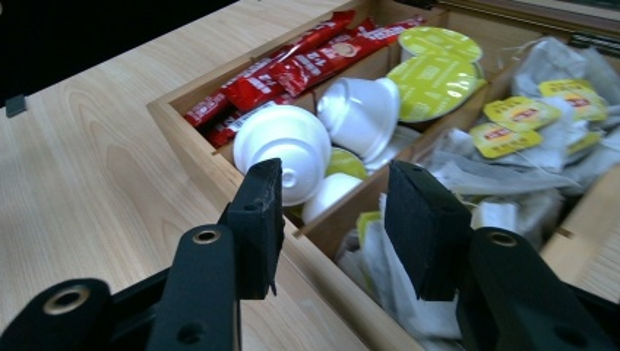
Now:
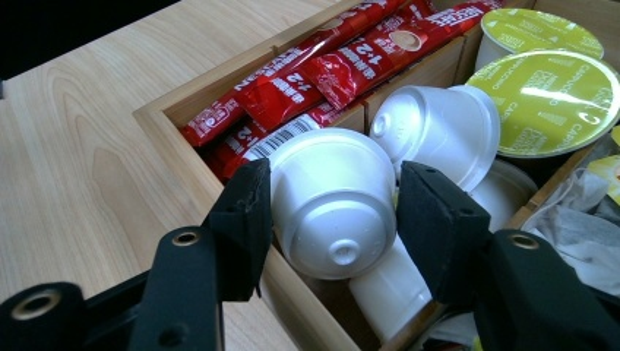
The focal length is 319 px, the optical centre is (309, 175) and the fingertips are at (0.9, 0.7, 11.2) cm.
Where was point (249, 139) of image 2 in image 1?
[232, 120]
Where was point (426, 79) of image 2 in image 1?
[359, 75]
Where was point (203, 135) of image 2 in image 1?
[199, 118]
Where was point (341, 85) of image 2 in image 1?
[296, 80]
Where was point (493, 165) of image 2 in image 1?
[396, 129]
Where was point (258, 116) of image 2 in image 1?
[238, 103]
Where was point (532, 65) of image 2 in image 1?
[426, 62]
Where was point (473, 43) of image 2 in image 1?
[396, 50]
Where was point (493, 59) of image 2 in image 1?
[405, 60]
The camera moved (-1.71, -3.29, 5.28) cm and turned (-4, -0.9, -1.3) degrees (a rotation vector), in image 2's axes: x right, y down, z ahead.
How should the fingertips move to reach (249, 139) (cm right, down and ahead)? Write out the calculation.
In image 1: (232, 120)
Lens distortion: small
With the camera's turn undone = (232, 120) rotated by (4, 0.9, 1.3) degrees = (238, 95)
Disparity in y = 95 − 139 = -44 px
Pixels from centre = 95 − 175 = -80 px
Depth = (focal length × move down − pixels from centre × move ahead) ÷ disparity = (319 × (-3.29) − (-80) × 5.28) ÷ (-44) = (-1049.51 − (-422.4)) ÷ (-44) = -627.11 ÷ (-44) = 14.3 cm
Right of the camera = (x − centre x) × depth ÷ focal length = (249 − 309) × 14.3 ÷ 319 = -2.7 cm
Down from the camera = (y − centre y) × depth ÷ focal length = (139 − 175) × 14.3 ÷ 319 = -1.6 cm
Offset = (right, down, depth) − fingertips = (-2.7, -1.6, 14.3) − (0.9, 0.7, 11.2) = (-3.6, -2.3, 3.1) cm
Is that point where the fingertips would close? no
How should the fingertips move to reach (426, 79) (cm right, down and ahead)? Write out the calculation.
In image 1: (359, 75)
Lens distortion: small
With the camera's turn undone = (359, 75) rotated by (4, 0.9, 1.3) degrees = (368, 51)
Disparity in x = 368 − 426 = -58 px
Pixels from centre = 368 − 309 = 59 px
Depth = (focal length × move right − pixels from centre × move ahead) ÷ disparity = (319 × (-1.71) − 59 × 5.28) ÷ (-58) = (-545.49 − 311.52) ÷ (-58) = -857.01 ÷ (-58) = 14.8 cm
Right of the camera = (x − centre x) × depth ÷ focal length = (426 − 309) × 14.8 ÷ 319 = 5.4 cm
Down from the camera = (y − centre y) × depth ÷ focal length = (79 − 175) × 14.8 ÷ 319 = -4.5 cm
Offset = (right, down, depth) − fingertips = (5.4, -4.5, 14.8) − (0.9, 0.7, 11.2) = (4.5, -5.2, 3.6) cm
Is that point where the fingertips would close? no
